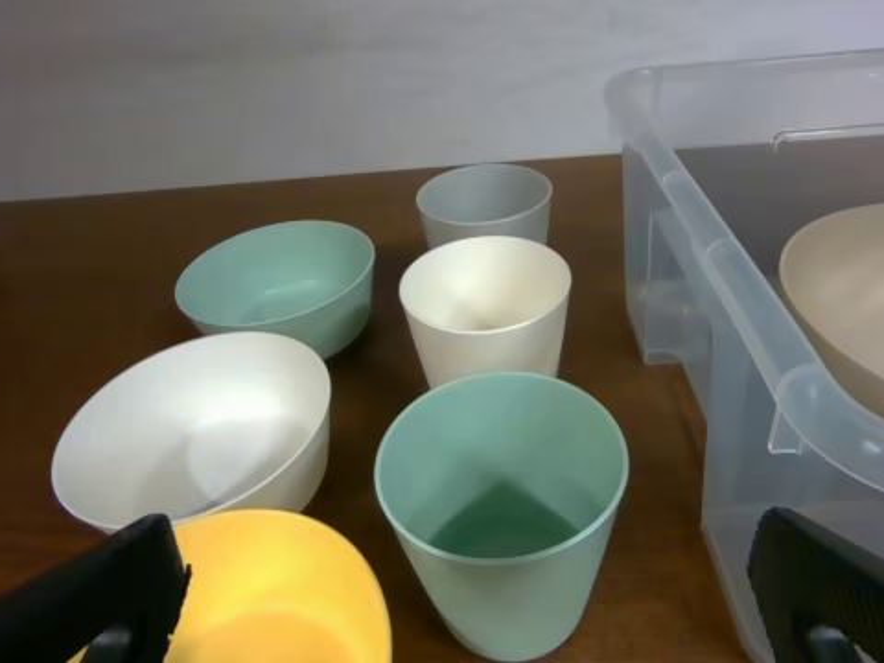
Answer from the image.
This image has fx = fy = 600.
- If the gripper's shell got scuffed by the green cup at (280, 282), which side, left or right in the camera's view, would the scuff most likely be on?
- Left.
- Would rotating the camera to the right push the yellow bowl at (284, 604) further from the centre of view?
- Yes.
